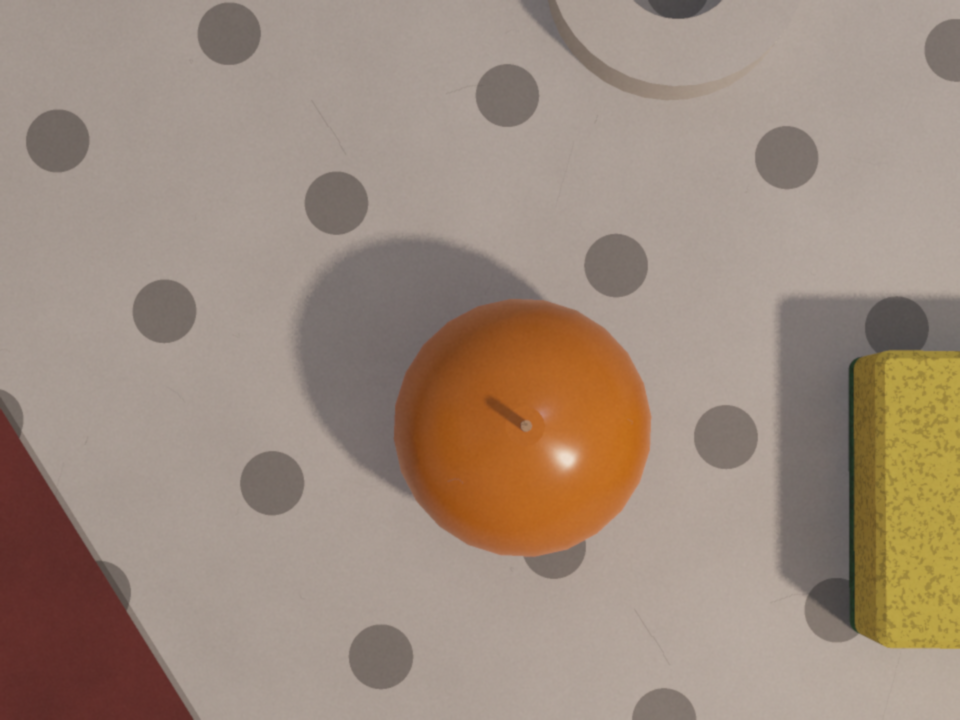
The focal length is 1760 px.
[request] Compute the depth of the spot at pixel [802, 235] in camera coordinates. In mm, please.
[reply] It's 466 millimetres away.
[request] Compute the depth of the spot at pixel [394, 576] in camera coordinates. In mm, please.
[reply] It's 462 millimetres away.
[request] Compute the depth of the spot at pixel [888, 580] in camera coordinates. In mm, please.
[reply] It's 428 millimetres away.
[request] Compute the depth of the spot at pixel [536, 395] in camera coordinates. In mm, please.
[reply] It's 407 millimetres away.
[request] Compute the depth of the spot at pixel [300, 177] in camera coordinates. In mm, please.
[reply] It's 467 millimetres away.
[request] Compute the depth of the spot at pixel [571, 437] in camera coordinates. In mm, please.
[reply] It's 407 millimetres away.
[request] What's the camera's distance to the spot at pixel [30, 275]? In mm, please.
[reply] The depth is 466 millimetres.
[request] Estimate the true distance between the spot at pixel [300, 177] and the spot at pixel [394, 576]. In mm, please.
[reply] Somewhere around 108 millimetres.
